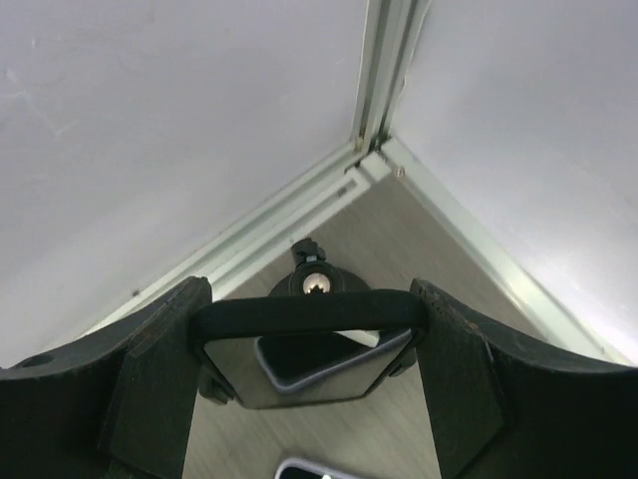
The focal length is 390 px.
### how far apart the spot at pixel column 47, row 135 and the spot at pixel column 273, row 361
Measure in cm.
17.4 cm

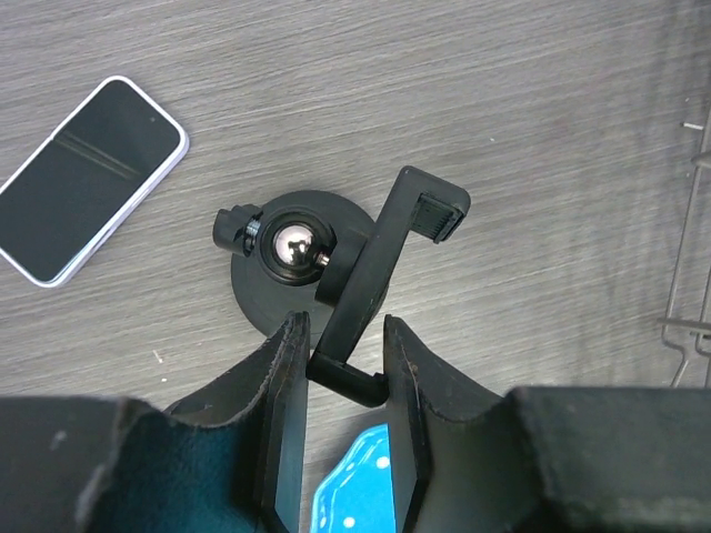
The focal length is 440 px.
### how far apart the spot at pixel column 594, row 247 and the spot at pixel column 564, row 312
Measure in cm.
5.5 cm

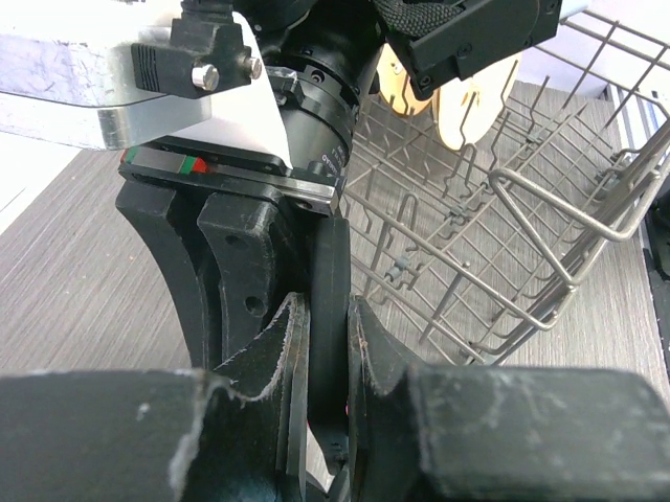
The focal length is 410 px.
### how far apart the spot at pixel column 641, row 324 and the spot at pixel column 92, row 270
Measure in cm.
57.7 cm

